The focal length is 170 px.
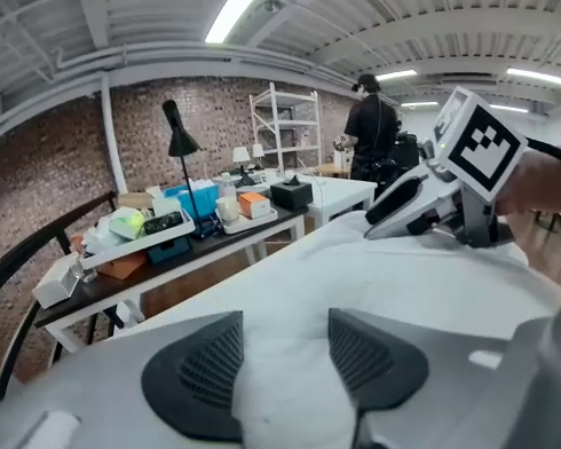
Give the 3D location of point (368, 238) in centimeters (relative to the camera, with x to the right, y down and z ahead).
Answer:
(10.6, 1.7, 19.7)

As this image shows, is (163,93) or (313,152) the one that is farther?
(313,152)

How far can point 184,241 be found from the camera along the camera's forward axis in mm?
533

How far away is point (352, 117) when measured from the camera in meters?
1.190

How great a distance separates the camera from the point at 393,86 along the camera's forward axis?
372.6cm

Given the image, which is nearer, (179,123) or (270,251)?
(179,123)

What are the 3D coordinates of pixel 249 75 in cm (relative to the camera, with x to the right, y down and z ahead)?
(-52.4, -250.6, 235.8)

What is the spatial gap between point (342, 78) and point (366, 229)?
444.4cm

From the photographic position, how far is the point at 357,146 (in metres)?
1.280

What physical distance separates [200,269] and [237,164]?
1.825 metres

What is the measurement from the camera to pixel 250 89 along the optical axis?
2.487m

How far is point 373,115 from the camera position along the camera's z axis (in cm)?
110.8

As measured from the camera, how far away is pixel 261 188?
972 millimetres

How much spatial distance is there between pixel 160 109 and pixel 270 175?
2.035m

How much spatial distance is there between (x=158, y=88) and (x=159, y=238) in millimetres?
2635

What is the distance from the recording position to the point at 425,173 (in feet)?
0.552

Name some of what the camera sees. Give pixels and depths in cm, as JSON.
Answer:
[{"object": "black lamp", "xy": [179, 138], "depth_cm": 52.4}]

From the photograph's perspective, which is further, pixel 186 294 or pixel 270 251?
pixel 270 251
